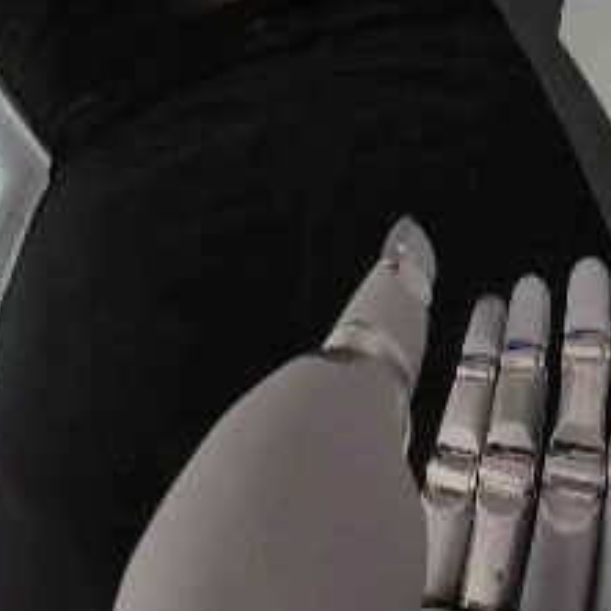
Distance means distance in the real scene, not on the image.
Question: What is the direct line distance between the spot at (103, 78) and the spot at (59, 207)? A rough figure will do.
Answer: 47 centimeters.

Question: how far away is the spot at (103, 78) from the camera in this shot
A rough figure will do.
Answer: 147 centimeters.

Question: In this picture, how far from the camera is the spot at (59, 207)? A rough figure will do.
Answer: 149 centimeters.

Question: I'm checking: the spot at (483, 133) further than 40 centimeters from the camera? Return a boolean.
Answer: True

